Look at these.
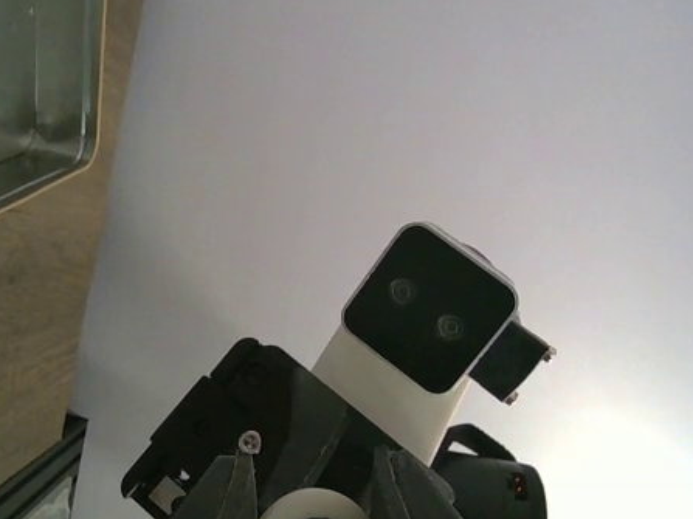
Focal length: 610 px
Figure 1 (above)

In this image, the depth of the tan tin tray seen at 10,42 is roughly 401 mm.
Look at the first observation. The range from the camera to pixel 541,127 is 702 mm.
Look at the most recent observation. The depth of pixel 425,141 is 703 mm.
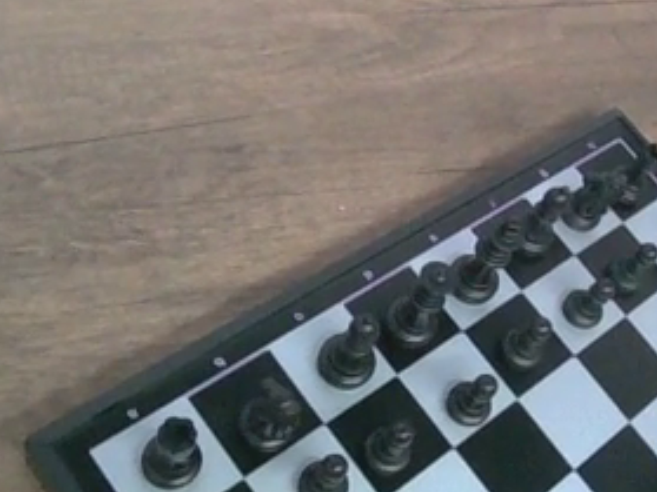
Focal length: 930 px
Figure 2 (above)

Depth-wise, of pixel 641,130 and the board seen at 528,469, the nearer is the board seen at 528,469.
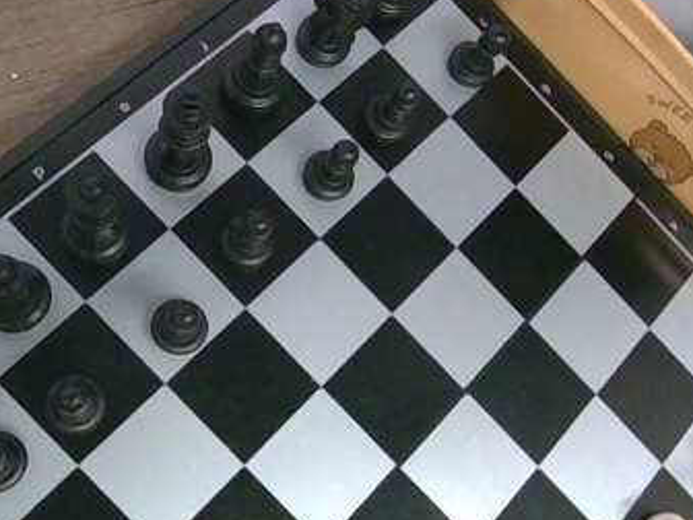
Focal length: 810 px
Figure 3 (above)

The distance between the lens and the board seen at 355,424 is 233 mm.
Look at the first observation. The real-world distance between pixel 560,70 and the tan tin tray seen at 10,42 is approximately 561 mm.
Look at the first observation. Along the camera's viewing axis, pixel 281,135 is 698 mm out.
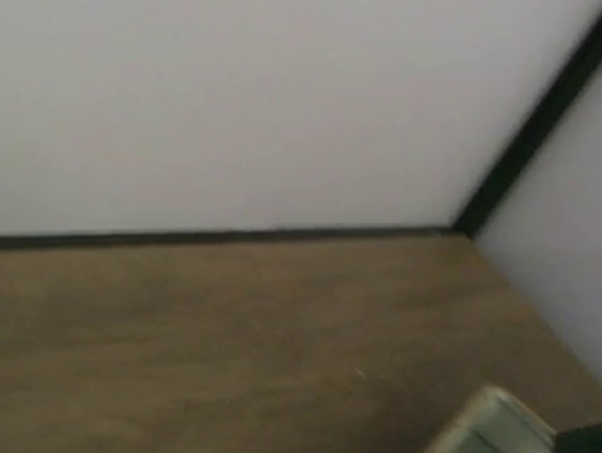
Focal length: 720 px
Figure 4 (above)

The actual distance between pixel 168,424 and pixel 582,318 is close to 551 mm.
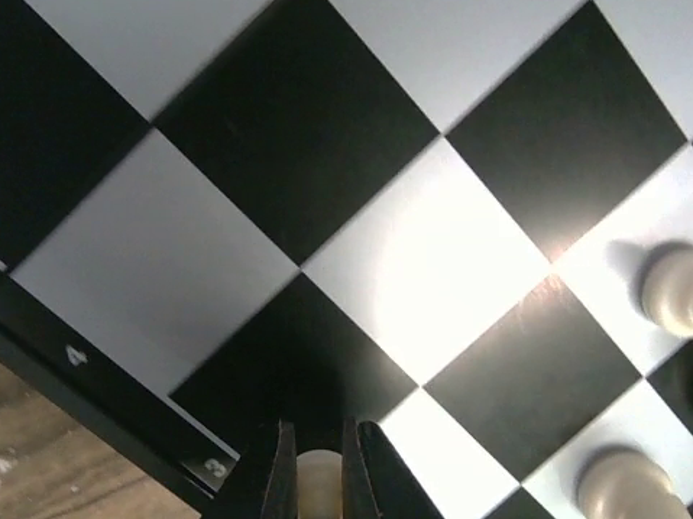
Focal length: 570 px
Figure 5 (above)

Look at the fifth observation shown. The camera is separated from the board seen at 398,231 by 95 mm.
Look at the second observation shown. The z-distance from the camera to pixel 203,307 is 335 mm.
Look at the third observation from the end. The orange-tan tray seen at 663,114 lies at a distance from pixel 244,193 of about 141 mm.
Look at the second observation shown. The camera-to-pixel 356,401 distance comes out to 311 mm.
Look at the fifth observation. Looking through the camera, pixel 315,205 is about 91 mm away.
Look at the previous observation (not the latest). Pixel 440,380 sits 649 mm from the camera.
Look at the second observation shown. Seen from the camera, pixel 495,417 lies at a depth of 317 mm.
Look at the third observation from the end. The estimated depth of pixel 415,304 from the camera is 248 mm.
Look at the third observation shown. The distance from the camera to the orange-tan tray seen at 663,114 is 273 mm.
